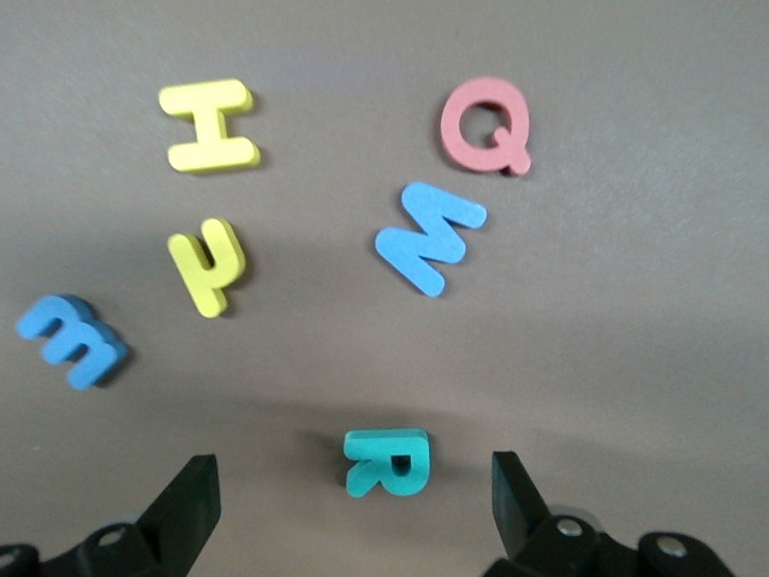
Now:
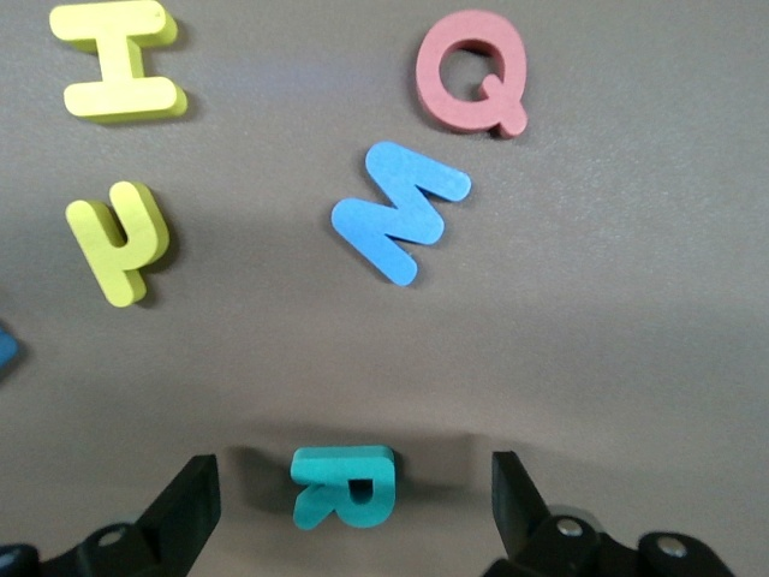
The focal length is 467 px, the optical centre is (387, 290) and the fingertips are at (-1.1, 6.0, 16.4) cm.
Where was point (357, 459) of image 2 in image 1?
[397, 439]
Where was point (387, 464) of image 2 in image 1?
[422, 443]
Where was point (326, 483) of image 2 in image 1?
[372, 459]
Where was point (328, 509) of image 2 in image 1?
[375, 480]
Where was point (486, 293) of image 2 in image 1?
[501, 301]
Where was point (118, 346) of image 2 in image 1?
[204, 349]
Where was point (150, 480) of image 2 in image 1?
[229, 458]
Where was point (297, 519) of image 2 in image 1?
[349, 489]
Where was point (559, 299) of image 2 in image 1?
[562, 305]
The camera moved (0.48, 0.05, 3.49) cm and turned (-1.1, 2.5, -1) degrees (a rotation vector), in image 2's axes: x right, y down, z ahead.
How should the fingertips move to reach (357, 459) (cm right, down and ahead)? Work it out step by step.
Same point in image 1: (397, 439)
Lens distortion: small
Without the rotation = (397, 439) rotated by (1.1, -2.5, 1) degrees = (374, 429)
Shift in y = 429 - 459 = -30 px
Pixels from centre = 429 - 290 = 139 px
Depth = (focal length × move down - pixels from centre × move ahead) / shift = (467 × 0.05 - 139 × 3.49) / (-30) = (23.35 - 485.11) / (-30) = -461.76 / (-30) = 15.4 cm
Right of the camera = (x - centre x) × depth / focal length = (357 - 387) × 15.4 / 467 = -1.0 cm
Down from the camera = (y - centre y) × depth / focal length = (459 - 290) × 15.4 / 467 = 5.6 cm
From the fingertips = (right, down, depth) - fingertips = (-1.0, 5.6, 15.4) - (-1.1, 6.0, 16.4) = (0.1, -0.4, -1.0) cm
Between the fingers? yes
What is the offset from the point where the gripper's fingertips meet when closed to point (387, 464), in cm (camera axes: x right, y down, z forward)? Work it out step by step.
Same point in image 1: (422, 443)
Lens distortion: small
Without the rotation = (422, 443) rotated by (1.1, -2.5, 1) degrees = (399, 433)
Shift in y = 433 - 464 = -31 px
Pixels from centre = 433 - 290 = 143 px
Depth = (focal length × move down - pixels from centre × move ahead) / shift = (467 × 0.05 - 143 × 3.49) / (-31) = (23.35 - 499.07) / (-31) = -475.72 / (-31) = 15.3 cm
Right of the camera = (x - centre x) × depth / focal length = (387 - 387) × 15.3 / 467 = 0.0 cm
Down from the camera = (y - centre y) × depth / focal length = (464 - 290) × 15.3 / 467 = 5.7 cm
From the fingertips = (right, down, depth) - fingertips = (0.0, 5.7, 15.3) - (-1.1, 6.0, 16.4) = (1.1, -0.3, -1.1) cm
Between the fingers? yes
